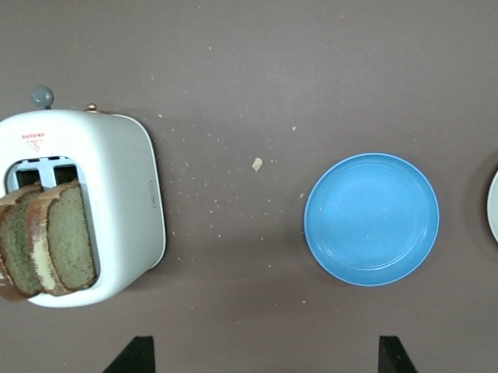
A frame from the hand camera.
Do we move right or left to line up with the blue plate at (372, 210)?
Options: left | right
right
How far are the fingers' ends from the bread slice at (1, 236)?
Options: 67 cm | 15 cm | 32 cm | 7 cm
32 cm
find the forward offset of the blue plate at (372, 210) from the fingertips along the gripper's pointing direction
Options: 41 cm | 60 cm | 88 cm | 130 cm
41 cm
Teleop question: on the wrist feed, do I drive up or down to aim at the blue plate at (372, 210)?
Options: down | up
up
